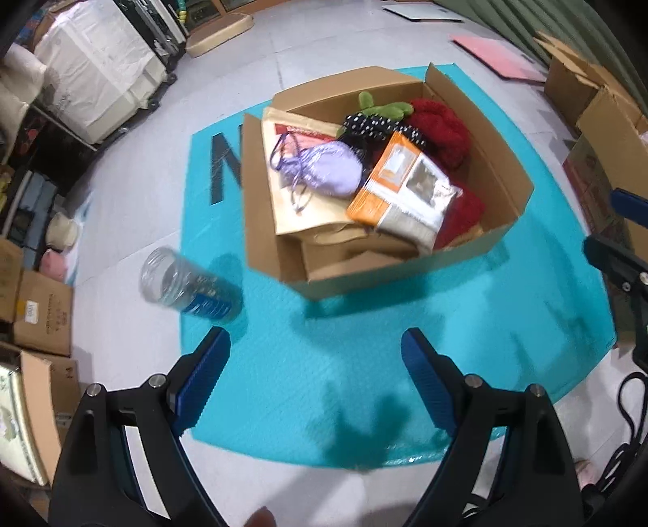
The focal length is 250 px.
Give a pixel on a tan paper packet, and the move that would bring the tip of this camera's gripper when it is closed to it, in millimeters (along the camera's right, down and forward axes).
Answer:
[300,203], offset (-16, -92, 114)

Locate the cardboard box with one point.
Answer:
(406, 260)

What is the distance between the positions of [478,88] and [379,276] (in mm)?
480

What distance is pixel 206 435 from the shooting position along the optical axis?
26.6 cm

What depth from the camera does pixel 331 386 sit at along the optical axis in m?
0.258

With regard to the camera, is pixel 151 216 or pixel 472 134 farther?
pixel 151 216

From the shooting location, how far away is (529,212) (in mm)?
256

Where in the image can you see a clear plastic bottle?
(185, 285)

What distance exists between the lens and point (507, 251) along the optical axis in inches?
9.94

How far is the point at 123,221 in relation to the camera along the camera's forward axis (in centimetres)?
48.9

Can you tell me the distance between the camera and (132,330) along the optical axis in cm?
37.0

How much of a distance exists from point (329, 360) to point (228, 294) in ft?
0.468

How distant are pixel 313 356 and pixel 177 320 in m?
0.228

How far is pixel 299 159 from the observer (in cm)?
22.8

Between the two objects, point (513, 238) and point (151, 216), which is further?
point (151, 216)

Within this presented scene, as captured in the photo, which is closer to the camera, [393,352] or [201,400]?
[201,400]

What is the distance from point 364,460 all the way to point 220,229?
1.238ft

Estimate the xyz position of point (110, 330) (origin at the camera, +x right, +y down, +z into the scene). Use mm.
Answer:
(-449, 151, 391)

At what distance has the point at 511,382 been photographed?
20.1 centimetres

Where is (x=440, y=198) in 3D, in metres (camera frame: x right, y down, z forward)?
(0.123, -0.062, 0.222)
